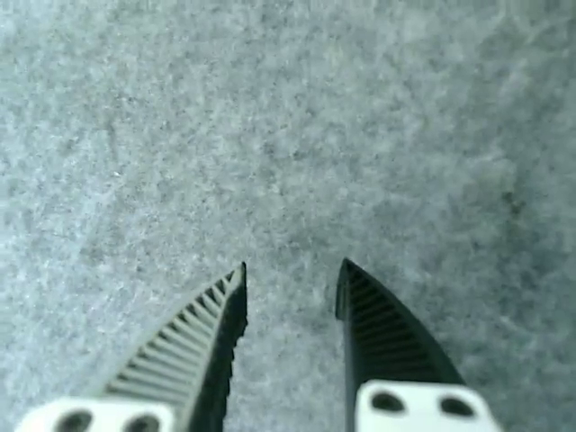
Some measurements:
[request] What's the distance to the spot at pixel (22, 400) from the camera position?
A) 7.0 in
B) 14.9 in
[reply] A) 7.0 in
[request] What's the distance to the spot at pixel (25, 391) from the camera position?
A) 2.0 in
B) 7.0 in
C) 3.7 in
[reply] B) 7.0 in
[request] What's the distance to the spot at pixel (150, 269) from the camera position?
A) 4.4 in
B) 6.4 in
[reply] B) 6.4 in
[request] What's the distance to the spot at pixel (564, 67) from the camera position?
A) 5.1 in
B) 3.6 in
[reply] A) 5.1 in
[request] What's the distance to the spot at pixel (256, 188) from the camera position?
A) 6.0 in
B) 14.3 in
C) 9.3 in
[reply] A) 6.0 in
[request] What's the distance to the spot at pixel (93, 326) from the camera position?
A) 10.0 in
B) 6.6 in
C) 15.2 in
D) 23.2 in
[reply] B) 6.6 in
